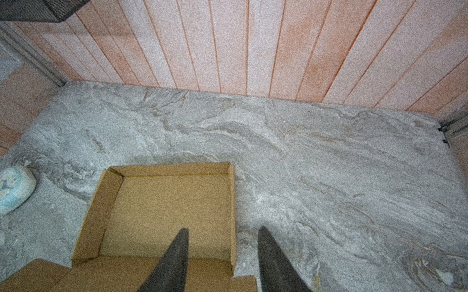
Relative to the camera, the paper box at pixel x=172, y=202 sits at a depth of 35.9 centimetres.
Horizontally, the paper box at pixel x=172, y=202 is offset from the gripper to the left.
